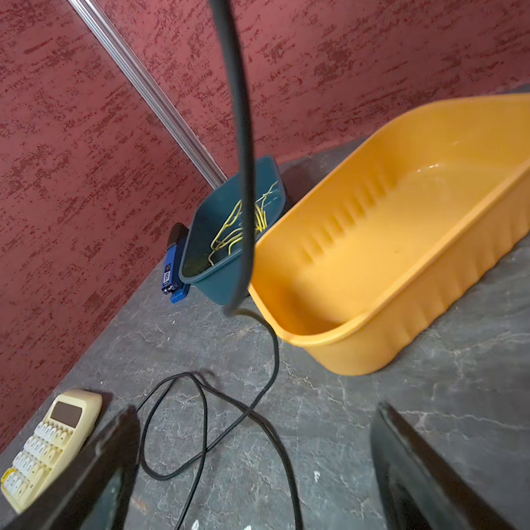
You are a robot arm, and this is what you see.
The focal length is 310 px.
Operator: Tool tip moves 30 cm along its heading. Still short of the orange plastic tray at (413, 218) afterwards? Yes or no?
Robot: no
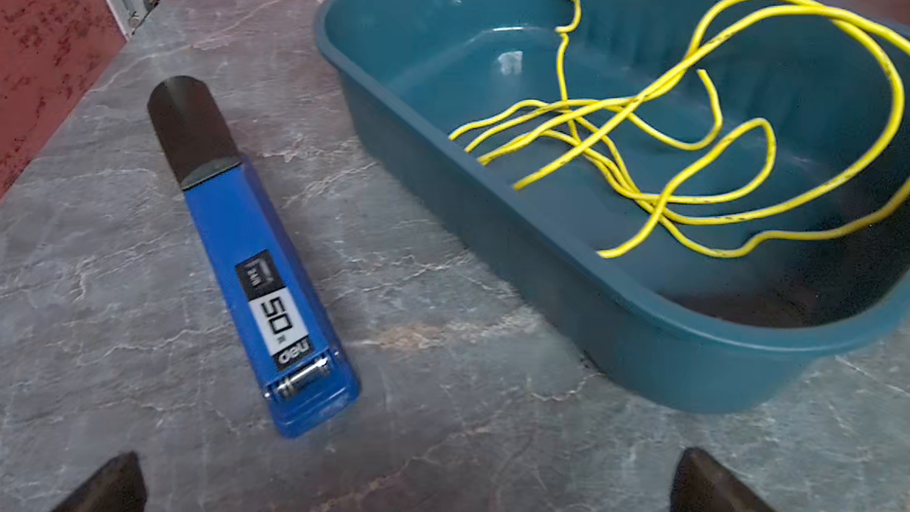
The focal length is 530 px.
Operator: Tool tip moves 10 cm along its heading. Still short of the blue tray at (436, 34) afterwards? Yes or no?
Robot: yes
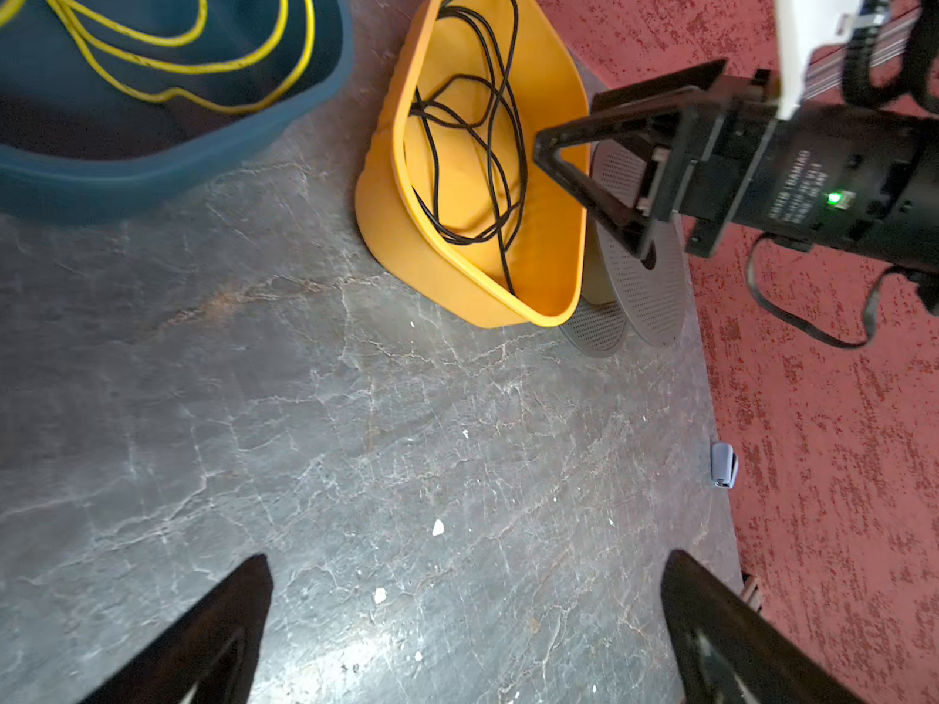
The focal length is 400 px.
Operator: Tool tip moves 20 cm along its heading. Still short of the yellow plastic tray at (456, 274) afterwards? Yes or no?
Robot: no
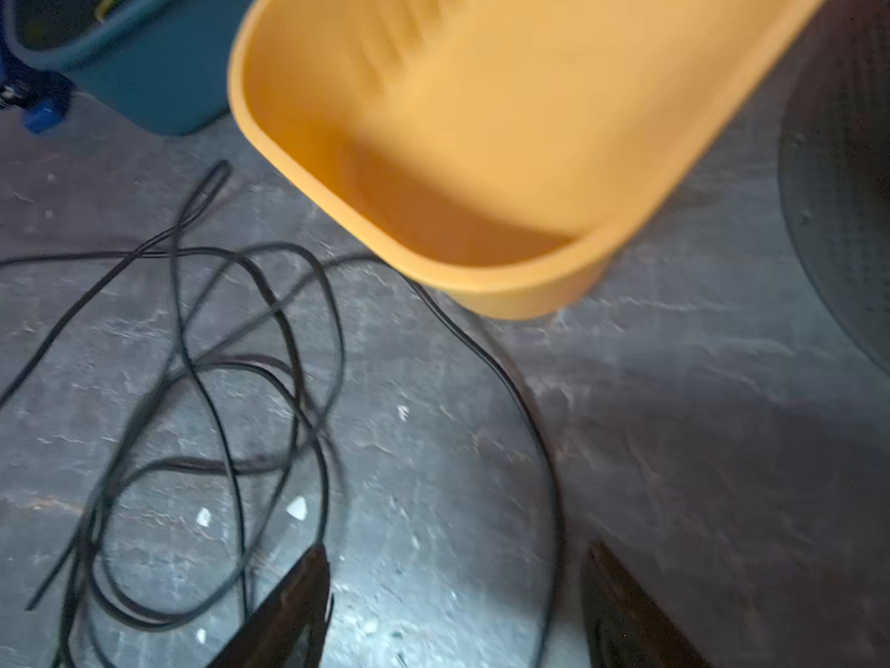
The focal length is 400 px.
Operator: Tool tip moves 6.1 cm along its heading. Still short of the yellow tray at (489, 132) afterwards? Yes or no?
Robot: yes
